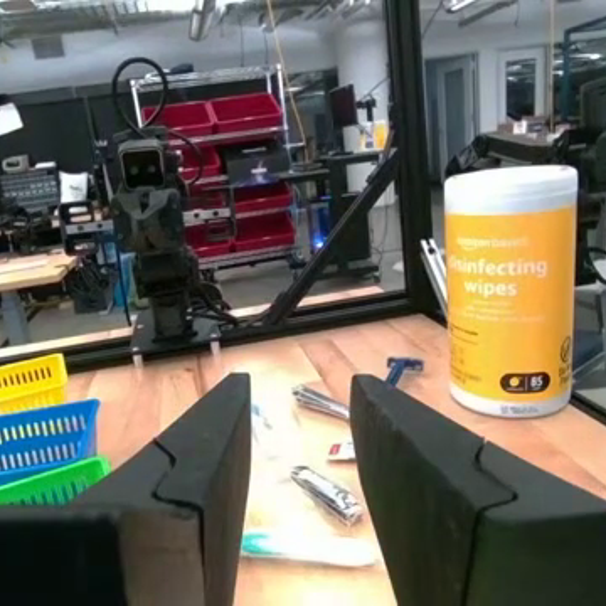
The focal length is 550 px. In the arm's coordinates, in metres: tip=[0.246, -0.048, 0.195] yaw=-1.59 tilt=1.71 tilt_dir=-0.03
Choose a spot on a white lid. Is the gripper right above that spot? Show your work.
White lid: at (520, 187)
Where the gripper would land: below the picture
Error right in the picture ≈ 0.195 m
Error up in the picture ≈ 0.320 m
Picture right, in the arm's axes = (cos(yaw), sin(yaw)) = (cos(-1.59), sin(-1.59)) = (-0.019, -1.000)
Picture up, in the arm's axes = (-sin(yaw), cos(yaw)) = (1.000, -0.019)
Move = error right × picture right + error up × picture up = 0.195 × (-0.019, -1.000) + 0.320 × (1.000, -0.019) = (0.316, -0.201) m
New position = tip + move = (0.246, -0.048) + (0.316, -0.201) = (0.562, -0.249) m
Distance to move = √(0.316² + (-0.201)²) = 0.375 m
Lined up (within 0.02 m)? 0.375 ≥ 0.02, so no
